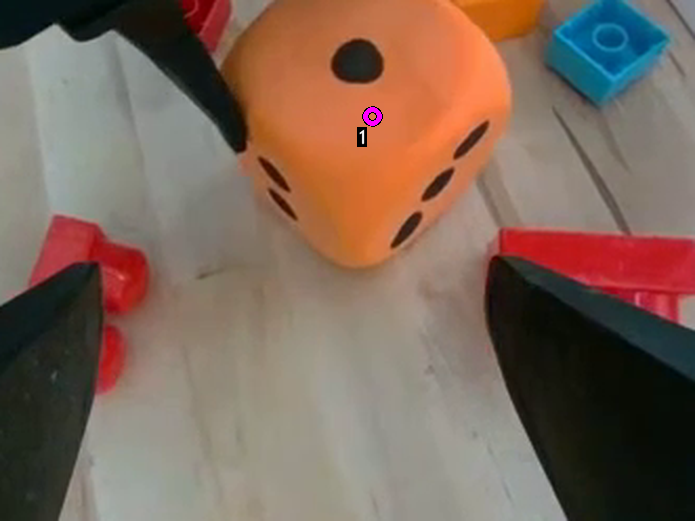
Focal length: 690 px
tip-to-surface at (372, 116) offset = 0.028 m right / 0.000 m up / 0.109 m forward.
